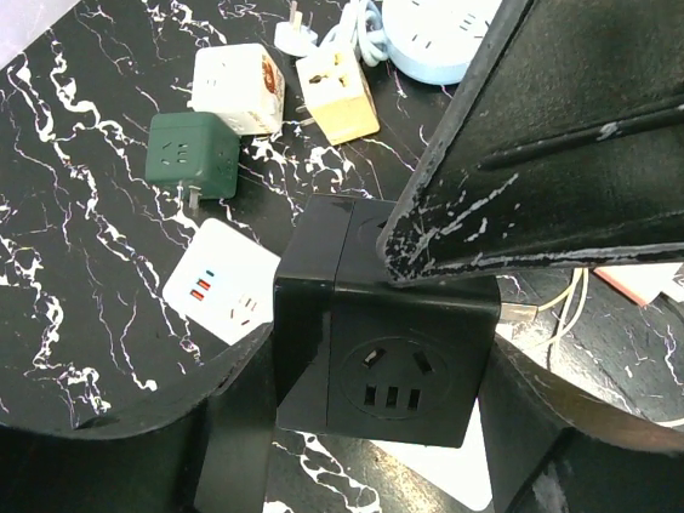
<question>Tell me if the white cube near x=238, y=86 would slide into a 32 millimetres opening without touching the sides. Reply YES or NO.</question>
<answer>NO</answer>
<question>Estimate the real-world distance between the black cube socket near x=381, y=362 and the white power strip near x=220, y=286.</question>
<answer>The black cube socket near x=381, y=362 and the white power strip near x=220, y=286 sit about 284 millimetres from each other.</answer>
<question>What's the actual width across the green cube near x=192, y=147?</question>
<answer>The true width of the green cube near x=192, y=147 is 70 millimetres.</answer>
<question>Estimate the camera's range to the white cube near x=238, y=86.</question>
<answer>In this image, the depth of the white cube near x=238, y=86 is roughly 375 millimetres.</answer>
